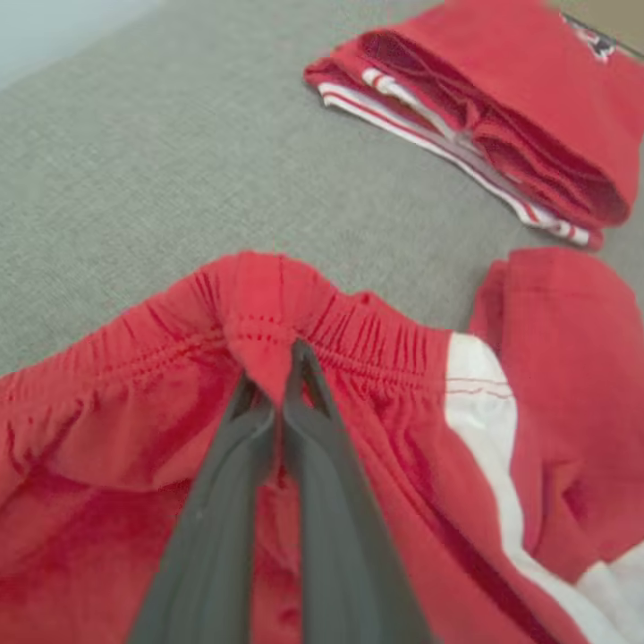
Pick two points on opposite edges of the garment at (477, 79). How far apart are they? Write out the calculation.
Real size: about 15.0 cm
Endpoints: (390, 27), (637, 174)
Apparent size = sqrt((637 - 390)^2 + (174 - 27)^2) = 287 px
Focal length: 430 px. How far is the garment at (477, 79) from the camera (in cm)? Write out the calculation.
Depth = focal length * real size / apparent size = 430 * 15.0 / 287 = 22.5 cm
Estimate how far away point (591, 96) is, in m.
0.234
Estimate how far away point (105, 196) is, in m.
0.213
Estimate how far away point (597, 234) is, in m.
0.212
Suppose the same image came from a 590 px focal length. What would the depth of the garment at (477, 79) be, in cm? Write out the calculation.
Depth = focal length * real size / apparent size = 590 * 15.0 / 287 = 30.8 cm
